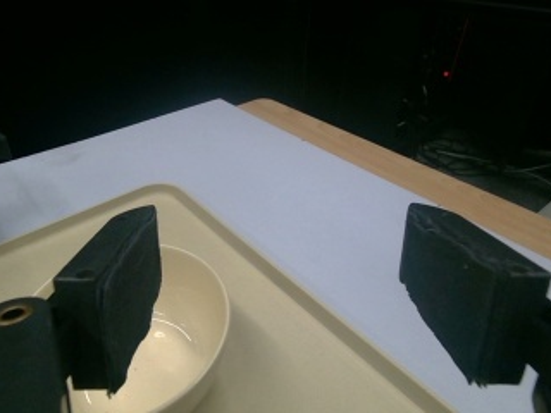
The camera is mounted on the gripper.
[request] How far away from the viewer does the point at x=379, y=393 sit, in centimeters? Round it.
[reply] 24 centimeters
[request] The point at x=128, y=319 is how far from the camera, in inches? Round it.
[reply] 3 inches
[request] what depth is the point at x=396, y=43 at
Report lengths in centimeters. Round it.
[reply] 146 centimeters
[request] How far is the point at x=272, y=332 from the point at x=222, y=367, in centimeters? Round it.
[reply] 4 centimeters
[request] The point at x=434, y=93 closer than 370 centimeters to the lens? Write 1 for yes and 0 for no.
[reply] 1
